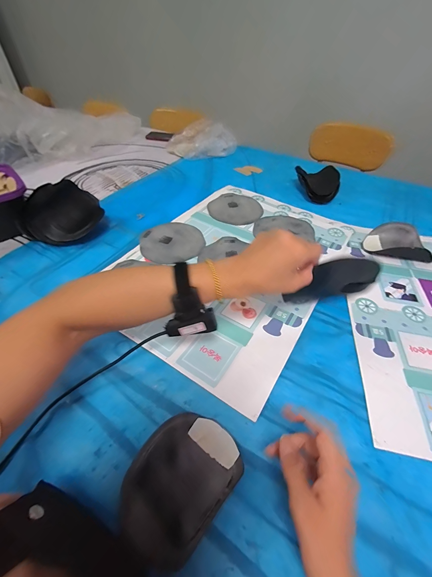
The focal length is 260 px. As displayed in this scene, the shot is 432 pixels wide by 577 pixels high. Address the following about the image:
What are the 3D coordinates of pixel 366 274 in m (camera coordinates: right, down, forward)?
(0.236, -0.022, 0.406)

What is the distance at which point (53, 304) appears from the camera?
27.2cm

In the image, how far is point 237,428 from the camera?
0.344 meters

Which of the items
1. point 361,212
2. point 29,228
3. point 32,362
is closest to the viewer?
point 32,362

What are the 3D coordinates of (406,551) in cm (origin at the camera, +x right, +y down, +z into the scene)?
(19.4, 26.8, 26.4)

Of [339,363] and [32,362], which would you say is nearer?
[32,362]

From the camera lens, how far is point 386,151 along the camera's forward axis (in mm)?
1199

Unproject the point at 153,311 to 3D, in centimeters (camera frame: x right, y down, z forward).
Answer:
(-7.5, 2.8, 31.3)

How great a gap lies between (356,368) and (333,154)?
4.080 ft

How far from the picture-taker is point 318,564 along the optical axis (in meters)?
0.212

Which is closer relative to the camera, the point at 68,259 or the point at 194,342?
the point at 194,342

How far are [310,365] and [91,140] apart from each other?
1.092 meters

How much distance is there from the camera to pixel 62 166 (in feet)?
3.092

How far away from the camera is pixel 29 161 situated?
937mm

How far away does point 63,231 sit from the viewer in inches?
22.89

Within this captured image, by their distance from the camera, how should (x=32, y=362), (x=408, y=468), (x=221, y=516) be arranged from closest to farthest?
1. (x=32, y=362)
2. (x=221, y=516)
3. (x=408, y=468)

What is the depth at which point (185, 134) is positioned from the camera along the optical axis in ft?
3.506

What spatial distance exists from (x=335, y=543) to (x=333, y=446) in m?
0.071

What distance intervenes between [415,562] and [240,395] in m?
0.233

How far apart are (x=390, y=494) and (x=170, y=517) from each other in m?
0.247

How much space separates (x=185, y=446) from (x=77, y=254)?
0.477m

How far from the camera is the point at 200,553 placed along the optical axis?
10.30 inches

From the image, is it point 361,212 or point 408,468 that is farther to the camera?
point 361,212
